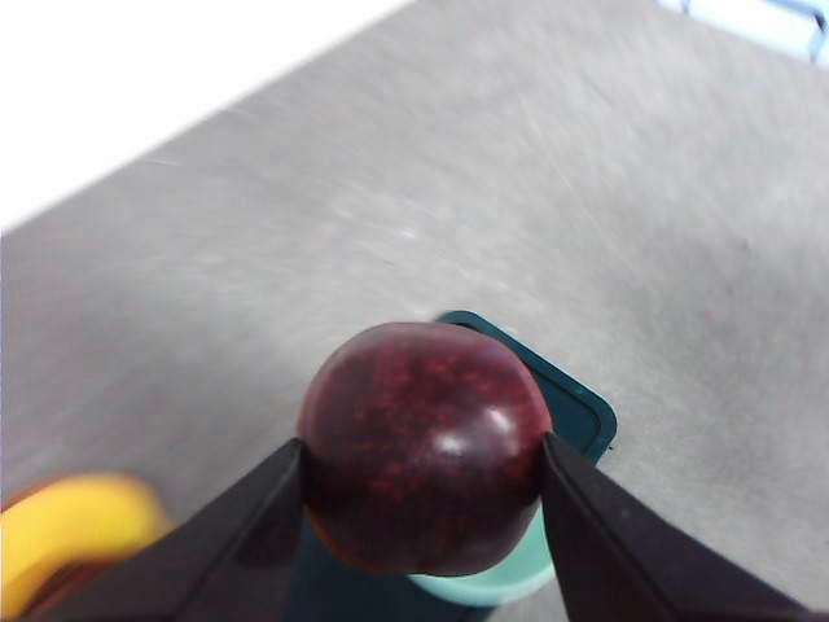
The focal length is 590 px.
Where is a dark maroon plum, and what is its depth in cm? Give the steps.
Pixel: (424, 420)
Endpoints: (421, 571), (427, 323)
Apparent span = √((427 - 421)² + (571 - 323)²) = 248 px
Physical span ≈ 5.1 cm
Depth = focal length · physical span / apparent span = 590 · 5.1 / 248 = 12.1 cm
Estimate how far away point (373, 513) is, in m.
0.11
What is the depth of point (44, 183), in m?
0.53
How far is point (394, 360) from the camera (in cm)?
12.0
